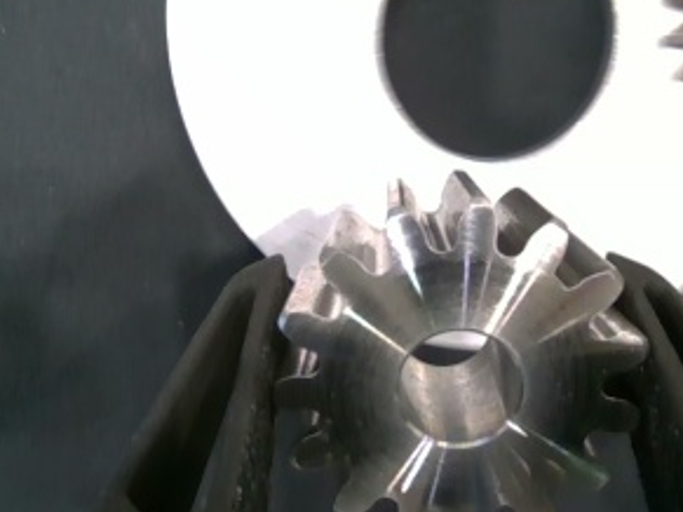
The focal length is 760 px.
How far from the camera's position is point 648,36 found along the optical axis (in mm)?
158

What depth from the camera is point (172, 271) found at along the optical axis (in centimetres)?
18.3

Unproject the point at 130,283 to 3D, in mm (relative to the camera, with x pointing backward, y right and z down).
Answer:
(-185, -50, 7)

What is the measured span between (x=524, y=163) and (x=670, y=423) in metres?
0.089

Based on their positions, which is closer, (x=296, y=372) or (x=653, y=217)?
(x=296, y=372)

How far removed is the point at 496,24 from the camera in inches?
6.35

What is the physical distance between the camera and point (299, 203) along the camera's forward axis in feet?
0.566

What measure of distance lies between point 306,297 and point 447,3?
0.088 m

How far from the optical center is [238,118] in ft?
0.553

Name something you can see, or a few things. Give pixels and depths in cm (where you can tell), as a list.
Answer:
- white ring-shaped disc (292,104)
- smaller gear (461,381): 10.8 cm

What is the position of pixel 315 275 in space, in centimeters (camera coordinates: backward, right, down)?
(-10.7, -0.3, 0.3)

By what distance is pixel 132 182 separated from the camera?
17.8 centimetres

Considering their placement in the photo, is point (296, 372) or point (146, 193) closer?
point (296, 372)

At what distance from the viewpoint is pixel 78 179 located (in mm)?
179

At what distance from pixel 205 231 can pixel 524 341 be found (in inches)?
3.97

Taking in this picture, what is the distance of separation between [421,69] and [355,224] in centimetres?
6.4

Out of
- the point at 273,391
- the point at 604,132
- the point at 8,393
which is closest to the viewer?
the point at 273,391

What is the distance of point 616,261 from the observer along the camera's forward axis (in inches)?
4.40
